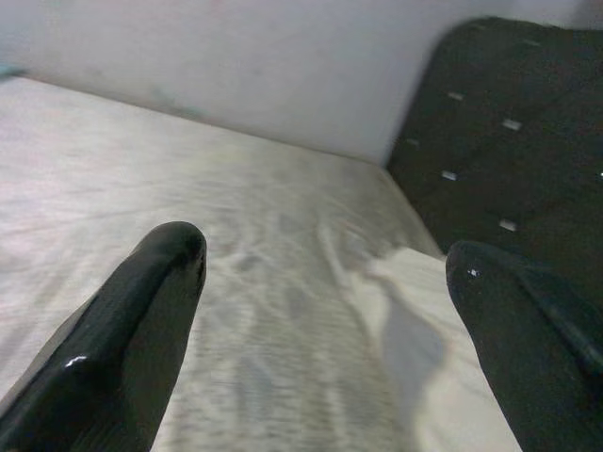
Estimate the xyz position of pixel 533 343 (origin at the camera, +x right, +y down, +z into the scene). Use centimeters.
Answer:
(4.2, 2.2, 7.0)

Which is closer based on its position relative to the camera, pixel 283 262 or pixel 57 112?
pixel 283 262

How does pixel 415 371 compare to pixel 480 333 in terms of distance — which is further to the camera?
pixel 415 371

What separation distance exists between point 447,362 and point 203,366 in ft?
1.035

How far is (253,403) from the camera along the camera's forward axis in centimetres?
49.0

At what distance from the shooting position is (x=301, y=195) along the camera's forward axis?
3.347 ft

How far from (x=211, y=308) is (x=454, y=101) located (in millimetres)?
849

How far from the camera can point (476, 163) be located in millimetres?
908

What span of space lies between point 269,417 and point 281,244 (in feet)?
1.261

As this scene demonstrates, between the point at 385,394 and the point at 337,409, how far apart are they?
9.1 centimetres

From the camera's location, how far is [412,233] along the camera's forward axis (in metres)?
1.025

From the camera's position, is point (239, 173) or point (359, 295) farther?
point (239, 173)

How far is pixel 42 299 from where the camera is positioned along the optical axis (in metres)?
0.526

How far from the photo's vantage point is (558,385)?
0.065 m

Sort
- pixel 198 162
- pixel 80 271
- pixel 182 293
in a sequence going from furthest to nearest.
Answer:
pixel 198 162, pixel 80 271, pixel 182 293

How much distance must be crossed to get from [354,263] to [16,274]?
1.957 ft

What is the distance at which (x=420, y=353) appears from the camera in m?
0.495

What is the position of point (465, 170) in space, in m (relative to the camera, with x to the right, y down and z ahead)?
(0.395, -0.132, 0.937)

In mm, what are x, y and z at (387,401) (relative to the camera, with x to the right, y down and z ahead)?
(122, 262, 562)

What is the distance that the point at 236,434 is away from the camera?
45.0cm

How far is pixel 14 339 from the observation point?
1.535ft

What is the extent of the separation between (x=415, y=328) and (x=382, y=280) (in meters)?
0.121

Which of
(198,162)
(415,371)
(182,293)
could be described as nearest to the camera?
(182,293)
